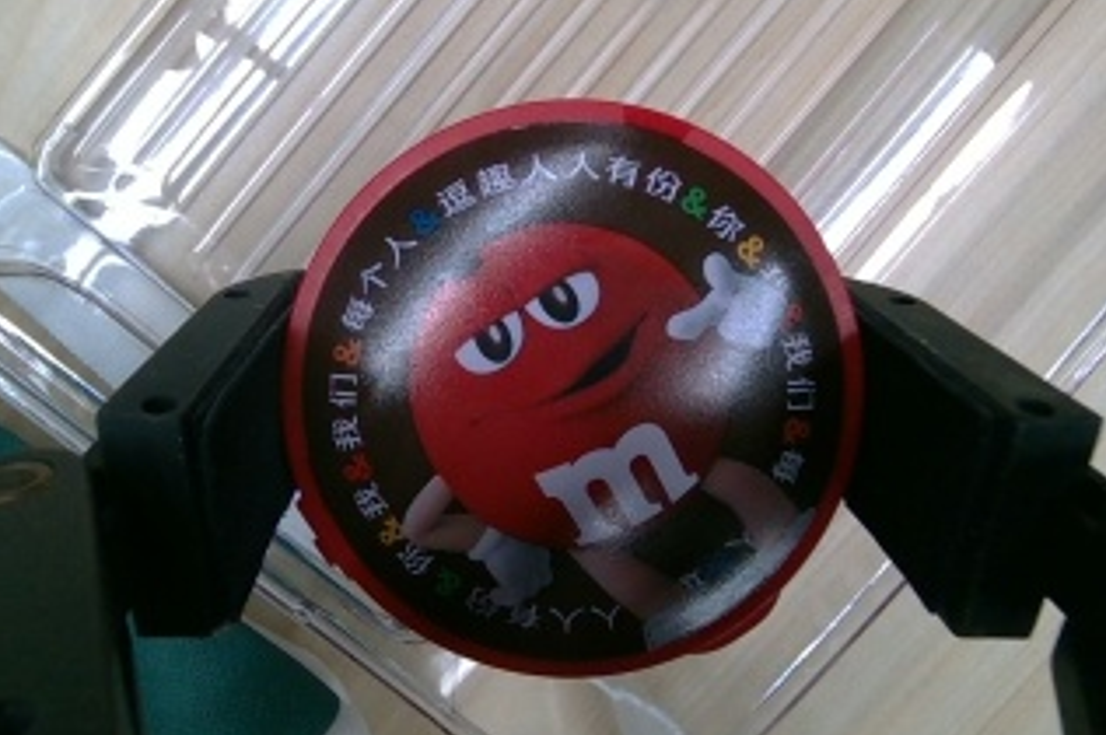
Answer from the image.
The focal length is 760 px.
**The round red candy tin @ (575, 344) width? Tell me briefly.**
56 millimeters, roughly.

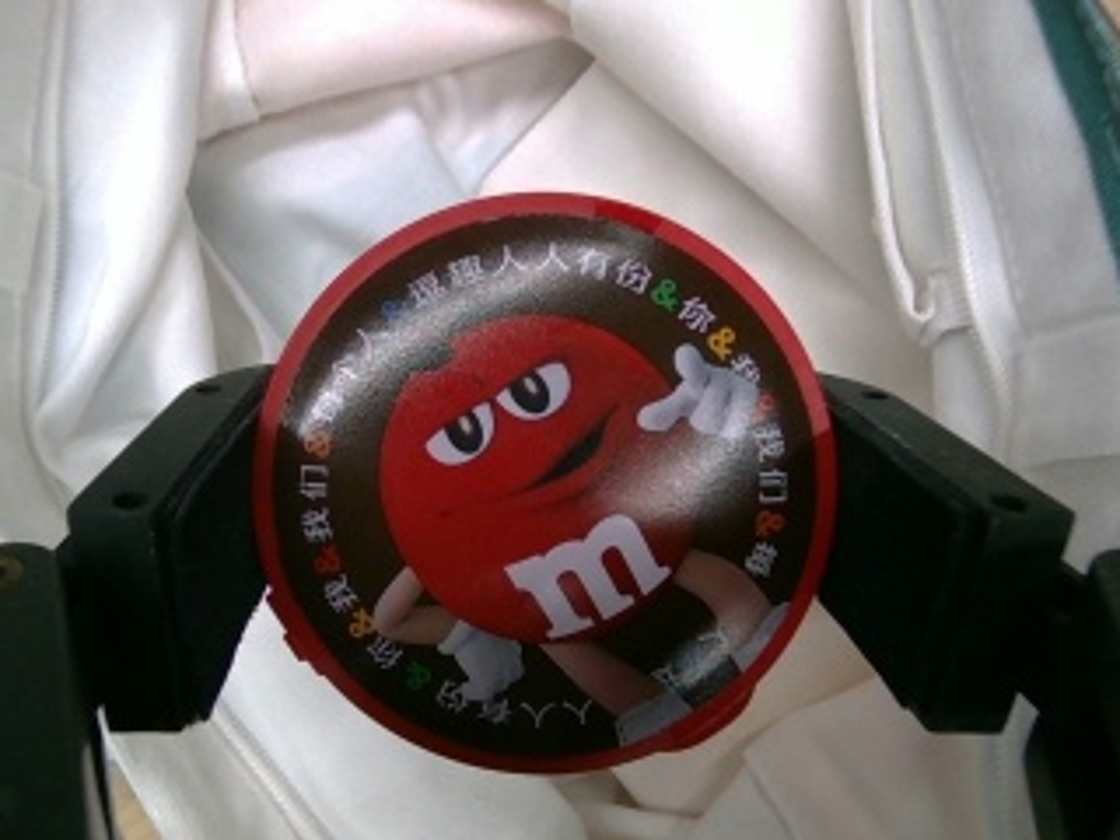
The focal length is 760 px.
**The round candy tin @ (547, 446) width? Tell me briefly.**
56 millimeters, roughly.

